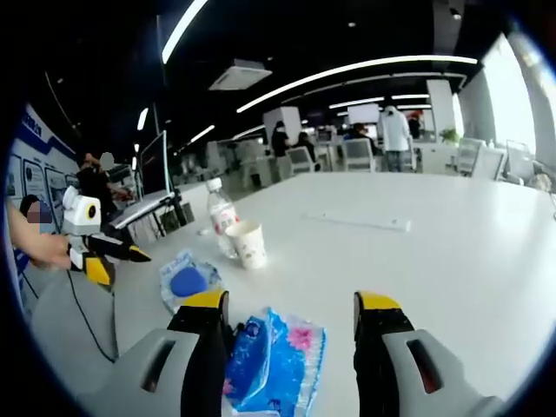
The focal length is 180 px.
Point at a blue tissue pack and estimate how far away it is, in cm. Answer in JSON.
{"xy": [273, 368], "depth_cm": 13.5}
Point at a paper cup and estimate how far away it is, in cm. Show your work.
Location: (254, 254)
Edges: (239, 222), (262, 266)
Apparent size = √((262 - 239)² + (266 - 222)²) = 50 px
Real size ≈ 10.0 cm
Depth = focal length × real size / apparent size = 180 × 10.0 / 50 = 36.0 cm
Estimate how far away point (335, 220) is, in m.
0.474
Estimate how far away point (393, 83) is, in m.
3.646
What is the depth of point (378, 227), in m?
0.389
